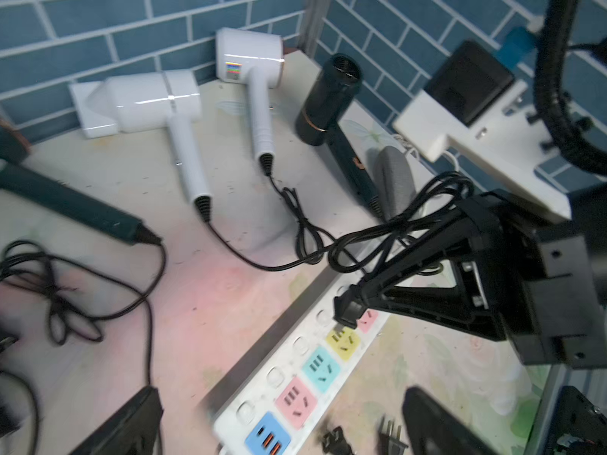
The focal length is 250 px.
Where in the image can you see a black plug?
(342, 315)

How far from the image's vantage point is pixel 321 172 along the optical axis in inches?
17.17

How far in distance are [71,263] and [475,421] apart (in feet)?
1.713

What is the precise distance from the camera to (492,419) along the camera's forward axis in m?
0.344

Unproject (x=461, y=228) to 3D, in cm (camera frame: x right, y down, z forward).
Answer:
(8.3, 0.1, 14.5)

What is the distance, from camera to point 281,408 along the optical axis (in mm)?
243

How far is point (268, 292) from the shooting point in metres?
0.319

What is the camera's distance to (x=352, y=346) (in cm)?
29.5

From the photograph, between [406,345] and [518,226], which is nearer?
[518,226]

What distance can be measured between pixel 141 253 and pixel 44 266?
9.3cm

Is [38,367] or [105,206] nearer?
[38,367]

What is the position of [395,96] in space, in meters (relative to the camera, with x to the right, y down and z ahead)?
(0.180, -0.244, 0.546)

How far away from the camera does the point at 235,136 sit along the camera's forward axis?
0.411 metres

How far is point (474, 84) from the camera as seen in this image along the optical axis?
0.410 ft

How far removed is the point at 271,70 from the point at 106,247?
1.172 feet

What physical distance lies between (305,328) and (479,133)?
0.229m

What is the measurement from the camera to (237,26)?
1.483ft

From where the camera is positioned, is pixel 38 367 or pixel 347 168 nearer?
pixel 38 367
